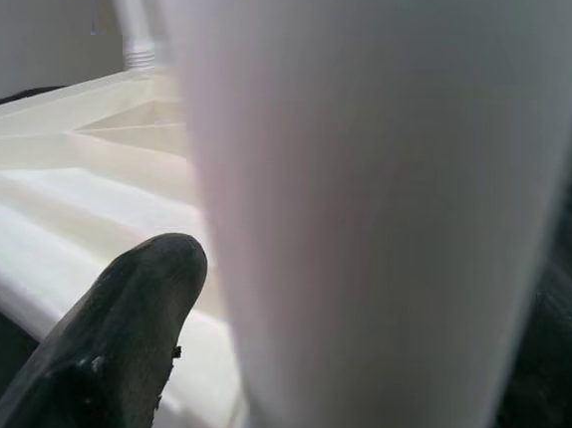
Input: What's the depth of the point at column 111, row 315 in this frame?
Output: 6.3 cm
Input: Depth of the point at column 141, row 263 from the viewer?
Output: 7.6 cm
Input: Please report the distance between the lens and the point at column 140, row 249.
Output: 8.3 cm
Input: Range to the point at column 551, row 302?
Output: 6.4 cm
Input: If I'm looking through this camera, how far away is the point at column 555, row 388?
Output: 6.3 cm
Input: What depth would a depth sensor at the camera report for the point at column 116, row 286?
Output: 6.9 cm
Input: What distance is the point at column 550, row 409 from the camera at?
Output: 6.4 cm
